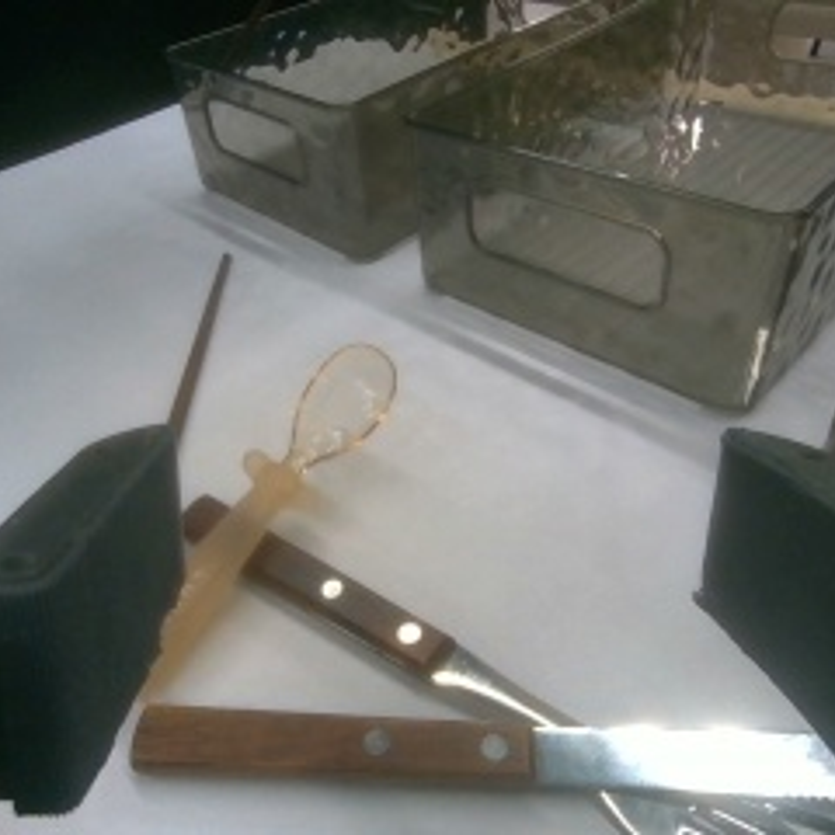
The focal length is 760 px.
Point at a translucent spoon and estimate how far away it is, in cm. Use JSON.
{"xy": [353, 384], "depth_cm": 29.9}
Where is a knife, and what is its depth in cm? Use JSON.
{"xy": [193, 739], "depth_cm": 18.4}
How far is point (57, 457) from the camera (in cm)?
28.6
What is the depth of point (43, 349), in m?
0.343
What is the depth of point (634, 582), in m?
0.216
